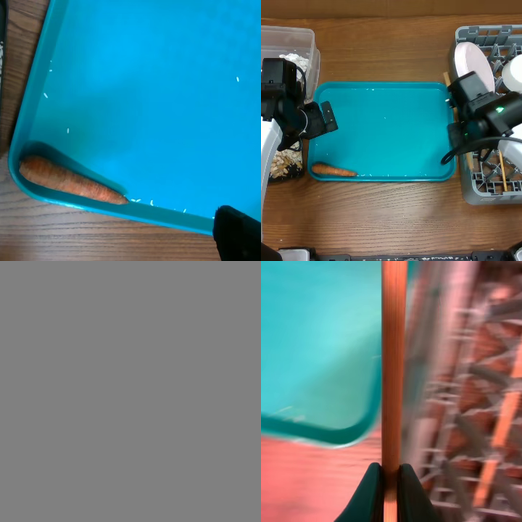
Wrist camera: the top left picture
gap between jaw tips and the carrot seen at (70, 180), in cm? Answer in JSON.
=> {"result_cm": 14.8}
